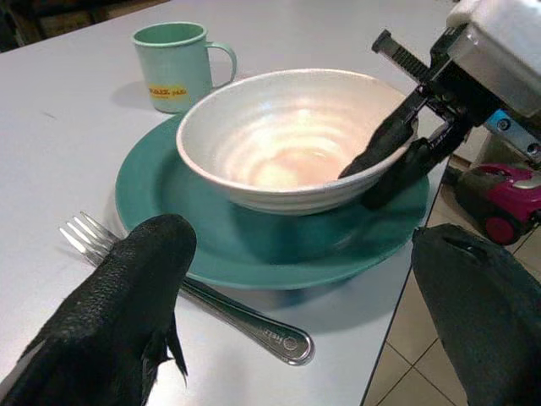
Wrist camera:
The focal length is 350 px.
- estimated depth of point (343, 354) (m): 0.185
- estimated depth of the fork near (203, 296) (m): 0.210
- depth to point (217, 361) (m): 0.184
